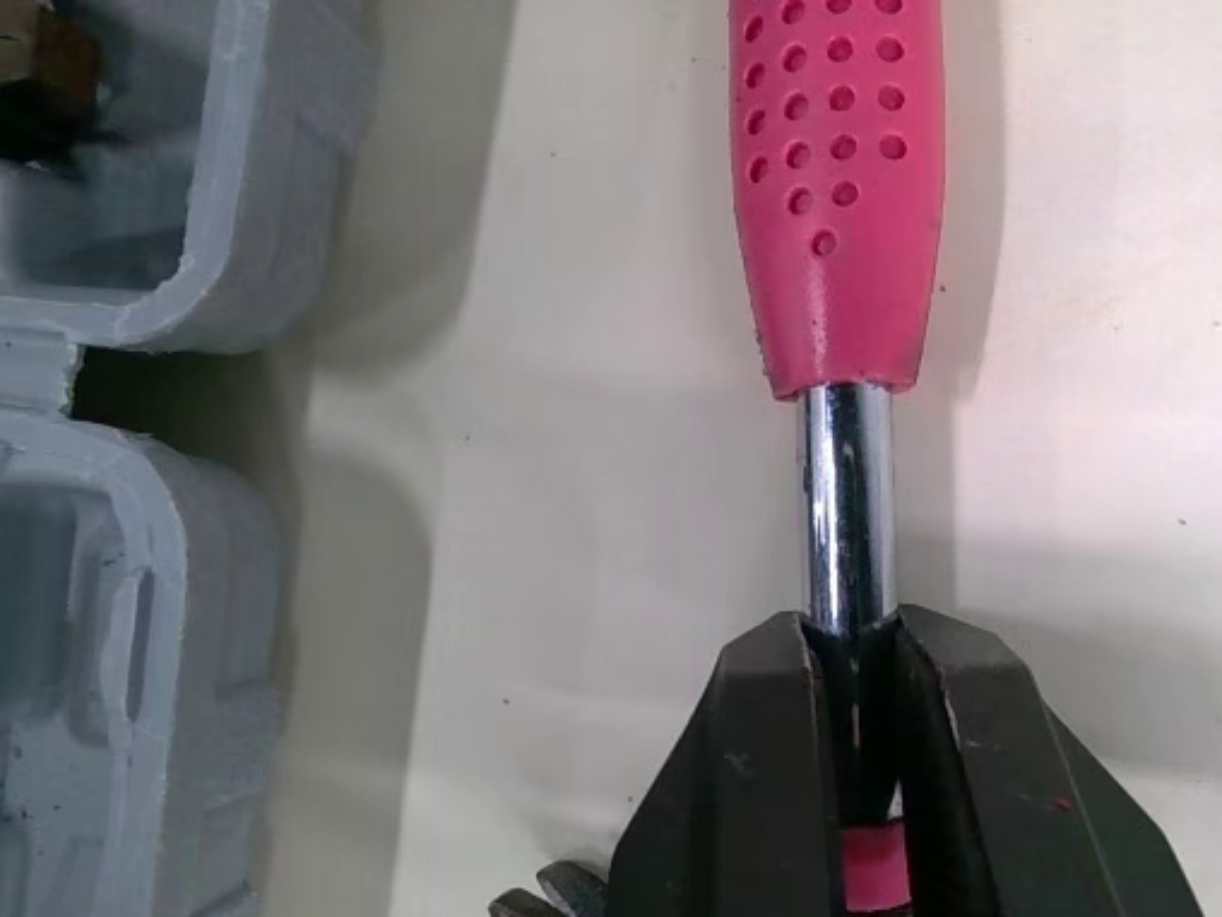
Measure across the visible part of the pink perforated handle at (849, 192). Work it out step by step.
Physical size ~ 2.0 cm
Opposite edges: (737, 192), (941, 192)
Size in pixels = 941 - 737 = 204 px
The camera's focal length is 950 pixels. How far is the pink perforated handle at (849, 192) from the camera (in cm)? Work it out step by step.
Depth = focal length * physical size / size in pixels = 950 * 2.0 / 204 = 9.3 cm
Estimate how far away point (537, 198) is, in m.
0.112
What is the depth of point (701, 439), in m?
0.108
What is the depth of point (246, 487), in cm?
11.2
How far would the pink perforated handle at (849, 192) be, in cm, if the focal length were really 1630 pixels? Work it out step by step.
Depth = focal length * physical size / size in pixels = 1630 * 2.0 / 204 = 16.0 cm
